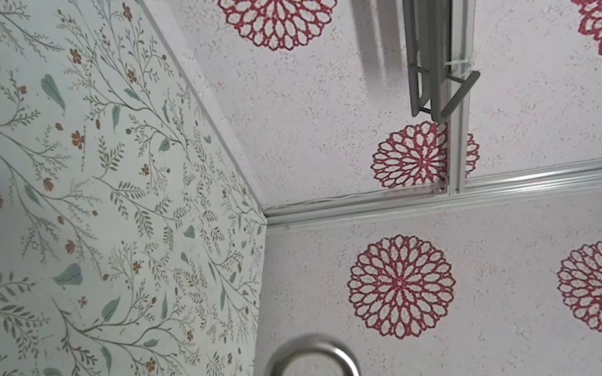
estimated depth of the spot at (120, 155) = 49.3 cm.
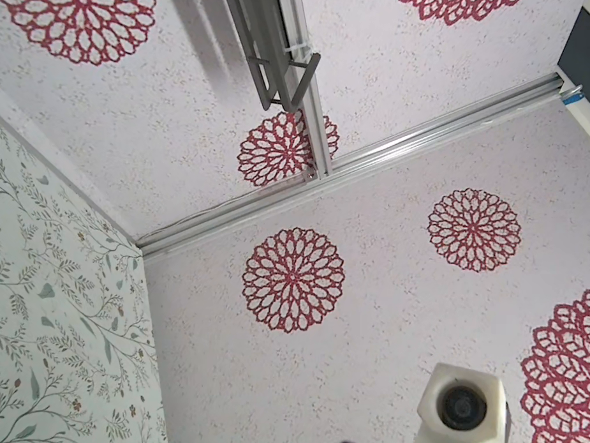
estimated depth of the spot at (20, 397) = 43.8 cm.
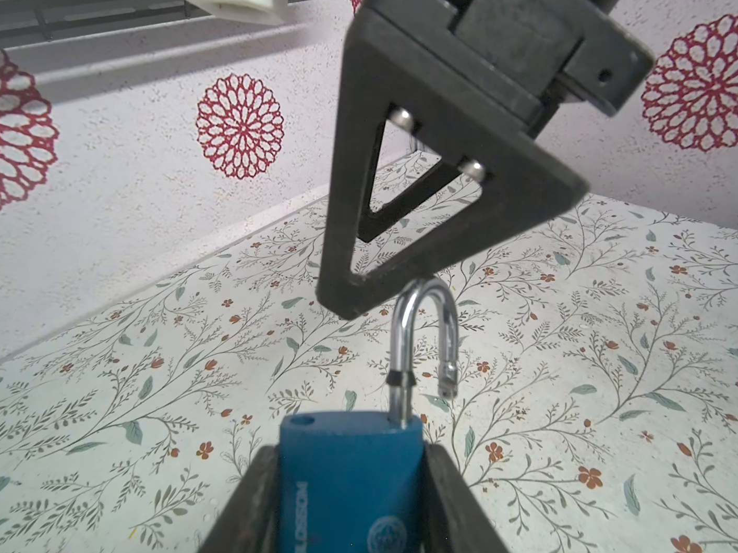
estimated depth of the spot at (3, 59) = 39.0 cm.
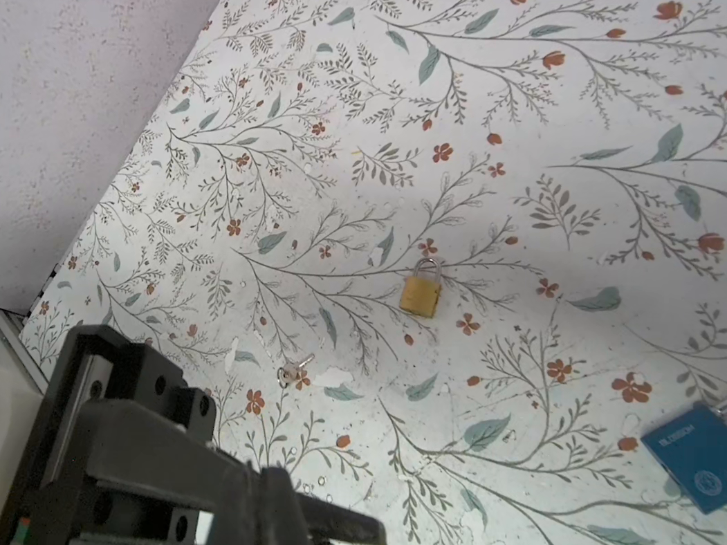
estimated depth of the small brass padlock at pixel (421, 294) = 36.3 cm.
